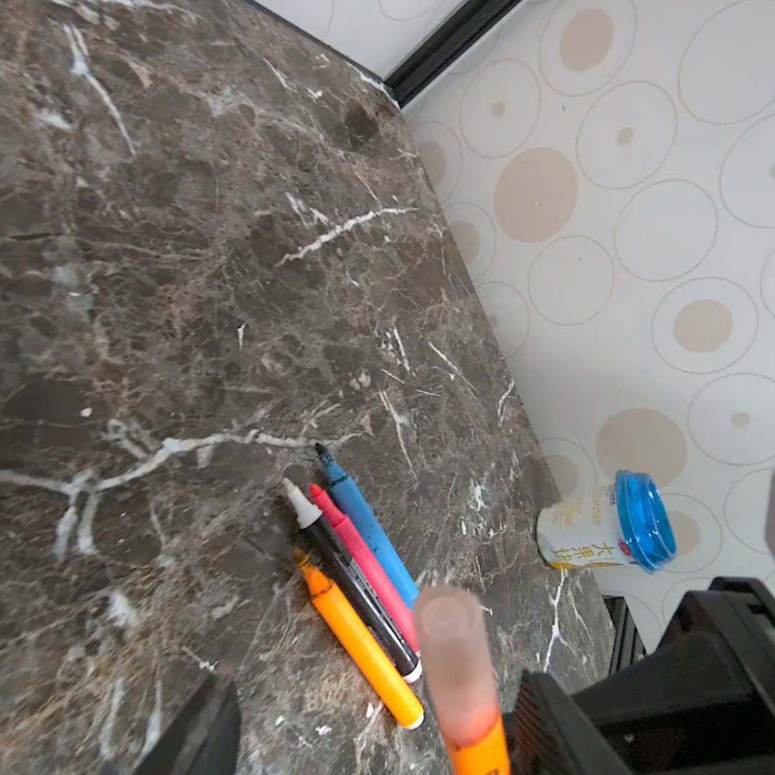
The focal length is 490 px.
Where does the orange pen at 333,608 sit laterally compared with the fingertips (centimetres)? 2.4 centimetres left.
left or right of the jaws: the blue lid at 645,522 Right.
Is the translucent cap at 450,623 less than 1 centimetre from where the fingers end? No.
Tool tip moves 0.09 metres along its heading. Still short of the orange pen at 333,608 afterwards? Yes.
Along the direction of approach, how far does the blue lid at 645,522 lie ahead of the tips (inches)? Approx. 12.0 inches.
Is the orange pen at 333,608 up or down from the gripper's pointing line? Down.
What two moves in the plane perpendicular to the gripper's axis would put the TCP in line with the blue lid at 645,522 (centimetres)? 24.8 centimetres right / 19.6 centimetres down.
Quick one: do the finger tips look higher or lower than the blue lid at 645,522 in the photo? Lower.
